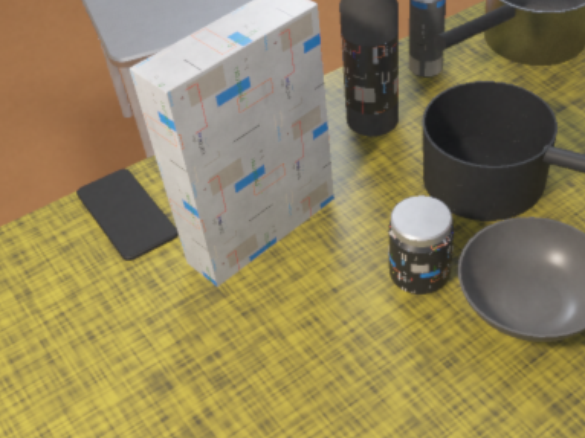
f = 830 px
### distance camera the box at (240, 130)
Don't use digits.
Nine hundred six millimetres

### As seen in the photo, which lies farther from the camera: the point at (402, 171) or the point at (422, 199)?
The point at (402, 171)

### Which of these is closer to the viewer: the point at (550, 2) or the point at (142, 205)?
The point at (142, 205)

### I'd like the distance from the camera to the point at (486, 215). Don't use digits.
One thousand thirty-nine millimetres

### How much distance lies between the point at (486, 215) and the box at (240, 130), point to point? Don't use digits.
Three hundred forty millimetres

### From where this photo was taken, how far away is the point at (303, 194)? Don't use digits.
One thousand forty-five millimetres

### Along the viewing direction, how far away is the point at (268, 138)? Don't use digits.
Nine hundred forty-four millimetres

